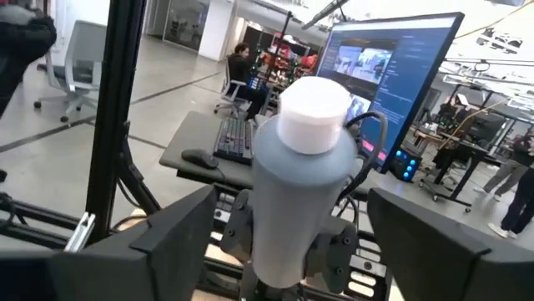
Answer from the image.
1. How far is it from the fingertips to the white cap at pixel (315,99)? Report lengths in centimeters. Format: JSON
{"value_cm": 4.2}
